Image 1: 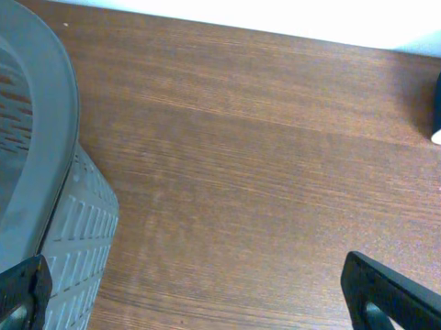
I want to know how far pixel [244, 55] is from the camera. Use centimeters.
45.5 cm
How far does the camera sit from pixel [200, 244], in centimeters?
38.0 cm
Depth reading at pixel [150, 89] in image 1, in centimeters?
43.2 cm
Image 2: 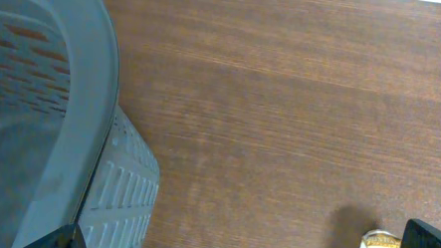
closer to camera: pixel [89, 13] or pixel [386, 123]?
pixel [89, 13]
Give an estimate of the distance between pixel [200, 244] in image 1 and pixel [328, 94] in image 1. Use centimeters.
28.1 cm
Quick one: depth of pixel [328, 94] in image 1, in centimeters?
44.5 cm
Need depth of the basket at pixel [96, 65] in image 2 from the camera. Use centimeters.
13.9 cm
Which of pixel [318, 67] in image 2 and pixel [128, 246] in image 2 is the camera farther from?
pixel [318, 67] in image 2
